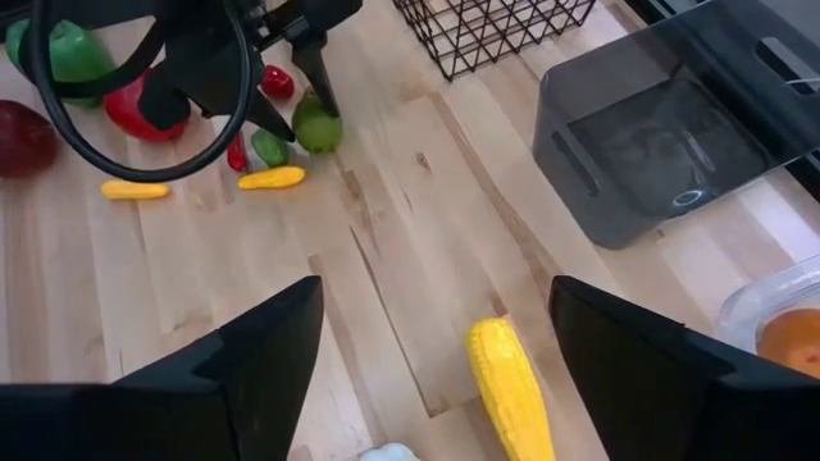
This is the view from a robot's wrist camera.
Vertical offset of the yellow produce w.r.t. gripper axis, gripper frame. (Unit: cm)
You need 13.9 cm down.
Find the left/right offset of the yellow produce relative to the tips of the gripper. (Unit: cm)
Just about 5.5 cm to the right.
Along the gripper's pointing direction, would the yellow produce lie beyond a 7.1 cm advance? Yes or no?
yes
